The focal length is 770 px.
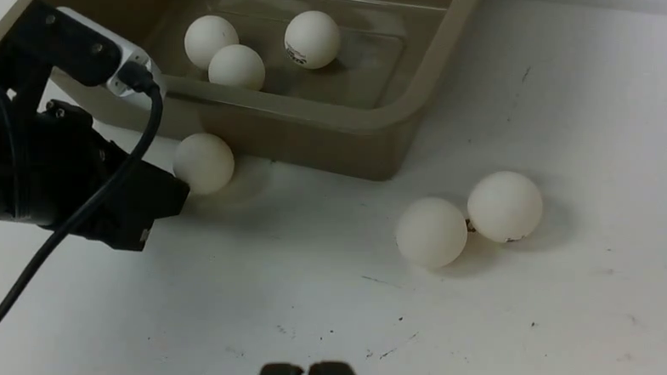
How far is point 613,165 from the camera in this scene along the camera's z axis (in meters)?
0.479

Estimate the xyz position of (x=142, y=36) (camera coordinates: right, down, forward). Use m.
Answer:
(-0.155, -0.123, 0.622)

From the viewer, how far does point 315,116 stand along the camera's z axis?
419 millimetres

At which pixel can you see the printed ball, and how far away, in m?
(311, 38), 0.540 m

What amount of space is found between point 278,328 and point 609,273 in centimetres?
18.6

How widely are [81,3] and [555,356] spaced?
15.88 inches

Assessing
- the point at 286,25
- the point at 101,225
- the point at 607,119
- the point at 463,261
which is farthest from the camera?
the point at 286,25

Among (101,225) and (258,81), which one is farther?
(258,81)

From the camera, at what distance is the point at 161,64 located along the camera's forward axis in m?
0.607

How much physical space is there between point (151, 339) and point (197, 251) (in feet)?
0.216

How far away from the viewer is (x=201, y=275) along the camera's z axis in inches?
18.72

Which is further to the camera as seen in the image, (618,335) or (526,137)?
(526,137)

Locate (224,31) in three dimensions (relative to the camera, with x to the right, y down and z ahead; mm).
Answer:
(-80, -114, 565)

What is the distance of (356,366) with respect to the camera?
0.422 m

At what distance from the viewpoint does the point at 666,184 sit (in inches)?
18.29

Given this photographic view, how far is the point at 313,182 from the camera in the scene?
50.8 centimetres

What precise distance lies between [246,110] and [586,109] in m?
0.223

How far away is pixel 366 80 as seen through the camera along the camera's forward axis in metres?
0.551
